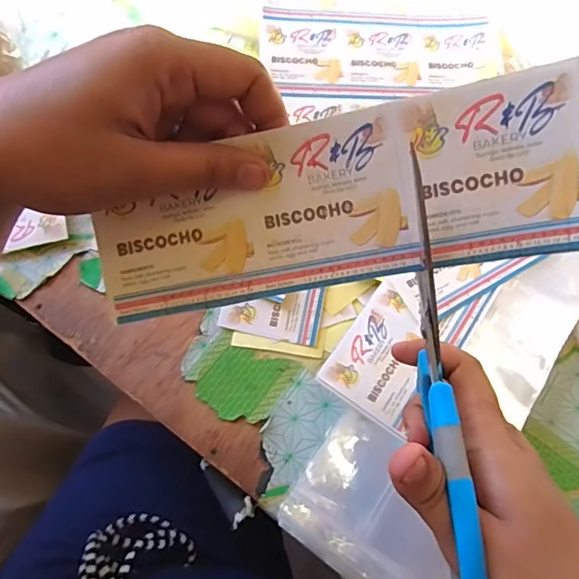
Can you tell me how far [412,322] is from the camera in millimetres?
354

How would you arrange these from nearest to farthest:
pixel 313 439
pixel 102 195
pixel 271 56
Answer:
pixel 102 195, pixel 313 439, pixel 271 56

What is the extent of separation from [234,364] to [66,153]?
8.61 inches

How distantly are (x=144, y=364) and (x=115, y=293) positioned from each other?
0.148 metres

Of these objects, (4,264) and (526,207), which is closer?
(526,207)

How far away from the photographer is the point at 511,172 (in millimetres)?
198

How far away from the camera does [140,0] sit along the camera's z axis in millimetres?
484

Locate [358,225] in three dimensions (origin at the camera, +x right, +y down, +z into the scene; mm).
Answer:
(30, -28, 216)

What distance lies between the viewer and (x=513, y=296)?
36.3 cm

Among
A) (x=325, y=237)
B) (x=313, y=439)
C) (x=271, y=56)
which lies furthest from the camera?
(x=271, y=56)

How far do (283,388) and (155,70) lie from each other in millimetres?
243

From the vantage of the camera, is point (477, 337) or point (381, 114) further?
point (477, 337)

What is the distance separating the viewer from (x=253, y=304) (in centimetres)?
37.6

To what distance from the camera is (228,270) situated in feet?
0.726

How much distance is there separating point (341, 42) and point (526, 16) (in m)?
0.195

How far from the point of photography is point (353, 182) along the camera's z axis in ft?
0.694

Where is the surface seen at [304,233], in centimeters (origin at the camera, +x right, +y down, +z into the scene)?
(0.7, -2.5, 22.0)

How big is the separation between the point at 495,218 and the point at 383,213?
45 mm

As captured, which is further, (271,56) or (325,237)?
(271,56)

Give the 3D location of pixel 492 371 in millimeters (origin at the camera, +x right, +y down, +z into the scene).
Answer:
(142, 57, 345)

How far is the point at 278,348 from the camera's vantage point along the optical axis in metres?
0.370

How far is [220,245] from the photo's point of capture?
0.222m

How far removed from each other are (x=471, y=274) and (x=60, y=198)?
28.5 cm
